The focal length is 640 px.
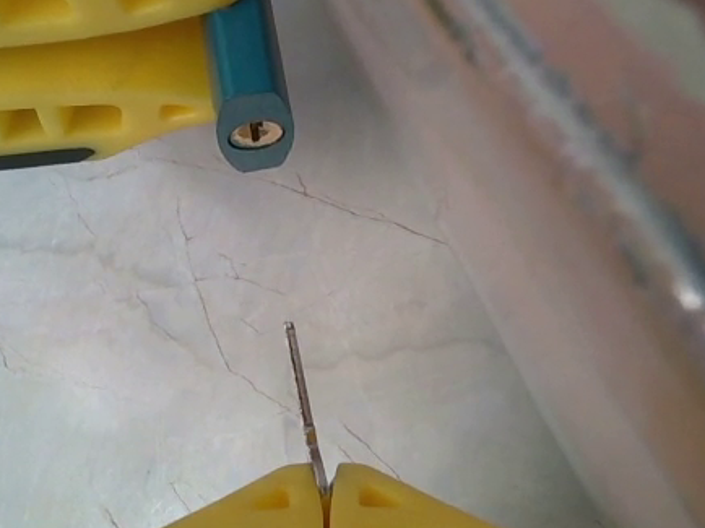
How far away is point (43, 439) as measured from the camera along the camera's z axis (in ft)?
0.593

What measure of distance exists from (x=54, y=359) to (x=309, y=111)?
4.26 inches

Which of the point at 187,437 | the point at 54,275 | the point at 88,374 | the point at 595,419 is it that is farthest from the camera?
the point at 54,275

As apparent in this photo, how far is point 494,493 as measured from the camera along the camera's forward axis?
0.126 meters

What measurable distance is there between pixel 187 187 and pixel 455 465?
0.115 m

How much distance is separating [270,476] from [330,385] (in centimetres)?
6.4

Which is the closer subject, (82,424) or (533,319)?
(533,319)

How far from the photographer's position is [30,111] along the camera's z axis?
0.107 metres

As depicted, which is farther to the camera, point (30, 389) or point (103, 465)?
point (30, 389)

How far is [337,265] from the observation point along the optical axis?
6.32 inches

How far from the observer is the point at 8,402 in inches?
7.56

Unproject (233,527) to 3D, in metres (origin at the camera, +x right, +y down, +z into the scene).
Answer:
(-0.014, 0.030, 0.072)

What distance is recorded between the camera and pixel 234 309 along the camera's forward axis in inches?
6.65

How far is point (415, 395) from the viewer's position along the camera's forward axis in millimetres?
140

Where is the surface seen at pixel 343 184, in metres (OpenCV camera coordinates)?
(-0.003, -0.021, 0.169)

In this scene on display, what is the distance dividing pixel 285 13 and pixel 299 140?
0.170ft

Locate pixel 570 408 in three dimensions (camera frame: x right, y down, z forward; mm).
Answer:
(42, 28, 126)

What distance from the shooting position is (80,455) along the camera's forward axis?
0.566ft

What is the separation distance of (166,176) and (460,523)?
15.6cm

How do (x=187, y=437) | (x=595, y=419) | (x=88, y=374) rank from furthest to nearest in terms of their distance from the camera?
1. (x=88, y=374)
2. (x=187, y=437)
3. (x=595, y=419)

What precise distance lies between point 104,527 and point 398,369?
0.088 m

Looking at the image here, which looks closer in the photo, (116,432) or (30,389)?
(116,432)

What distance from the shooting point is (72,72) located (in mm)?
97
